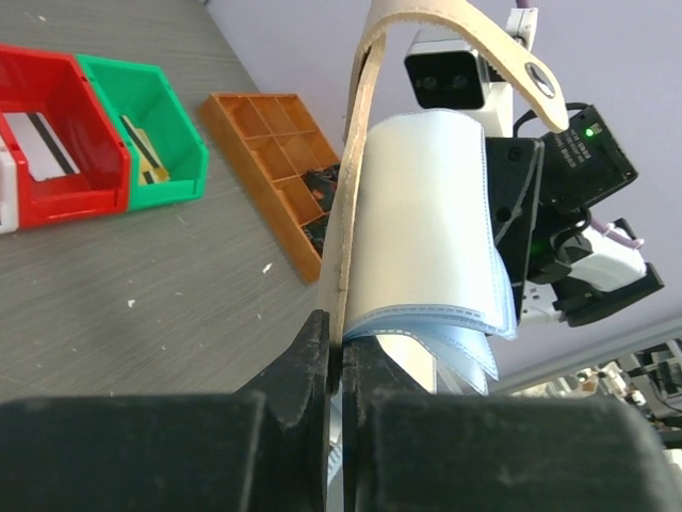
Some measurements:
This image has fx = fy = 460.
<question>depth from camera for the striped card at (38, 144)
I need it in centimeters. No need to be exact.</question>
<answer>It's about 52 cm away.</answer>
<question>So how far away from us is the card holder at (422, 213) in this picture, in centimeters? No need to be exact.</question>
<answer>It's 13 cm away.</answer>
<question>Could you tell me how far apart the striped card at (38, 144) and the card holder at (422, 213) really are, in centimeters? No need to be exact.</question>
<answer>Roughly 55 cm in a straight line.</answer>
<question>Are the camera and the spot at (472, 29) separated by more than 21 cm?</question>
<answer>No.</answer>
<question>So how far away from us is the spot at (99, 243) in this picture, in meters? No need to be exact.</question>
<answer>Approximately 0.52 m.</answer>
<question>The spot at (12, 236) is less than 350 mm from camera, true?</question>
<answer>No.</answer>
